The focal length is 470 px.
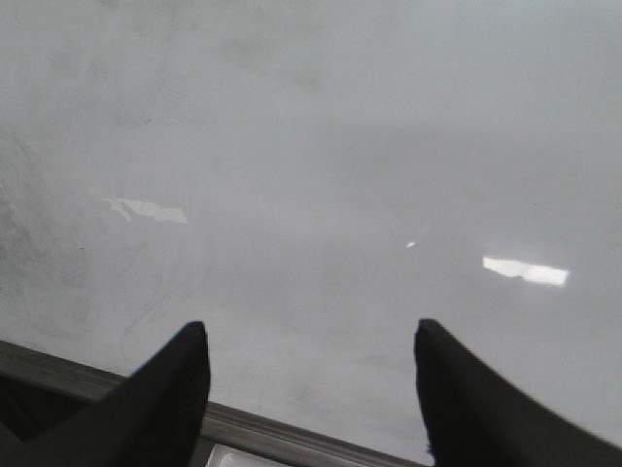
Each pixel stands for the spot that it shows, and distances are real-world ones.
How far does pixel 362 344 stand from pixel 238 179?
0.114 meters

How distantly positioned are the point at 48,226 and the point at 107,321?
0.072 meters

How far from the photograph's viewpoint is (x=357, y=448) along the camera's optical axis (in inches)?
9.95

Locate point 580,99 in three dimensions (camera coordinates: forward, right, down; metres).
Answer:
(0.226, 0.125, -0.058)

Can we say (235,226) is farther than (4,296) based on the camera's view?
No

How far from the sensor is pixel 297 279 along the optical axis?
26.1cm

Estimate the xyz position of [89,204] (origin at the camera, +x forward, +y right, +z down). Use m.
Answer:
(0.294, -0.138, -0.011)

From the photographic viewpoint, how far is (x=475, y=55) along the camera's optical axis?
0.237m

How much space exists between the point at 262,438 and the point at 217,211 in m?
0.128

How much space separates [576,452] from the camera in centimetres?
6.5

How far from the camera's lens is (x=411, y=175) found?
0.246 meters

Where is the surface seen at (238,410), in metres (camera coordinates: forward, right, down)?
(0.270, -0.043, 0.105)

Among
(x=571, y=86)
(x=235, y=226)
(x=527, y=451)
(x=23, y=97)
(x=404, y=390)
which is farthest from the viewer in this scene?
(x=23, y=97)

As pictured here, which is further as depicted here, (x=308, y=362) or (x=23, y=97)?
(x=23, y=97)

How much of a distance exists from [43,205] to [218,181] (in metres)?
0.120

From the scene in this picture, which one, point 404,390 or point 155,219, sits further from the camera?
point 155,219

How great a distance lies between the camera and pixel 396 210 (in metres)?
0.248

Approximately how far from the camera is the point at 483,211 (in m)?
0.238

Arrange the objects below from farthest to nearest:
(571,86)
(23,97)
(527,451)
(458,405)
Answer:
1. (23,97)
2. (571,86)
3. (458,405)
4. (527,451)

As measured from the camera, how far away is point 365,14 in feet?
0.823

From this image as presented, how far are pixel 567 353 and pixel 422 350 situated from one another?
0.156 m

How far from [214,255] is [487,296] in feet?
0.489

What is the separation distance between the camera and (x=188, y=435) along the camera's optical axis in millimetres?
93
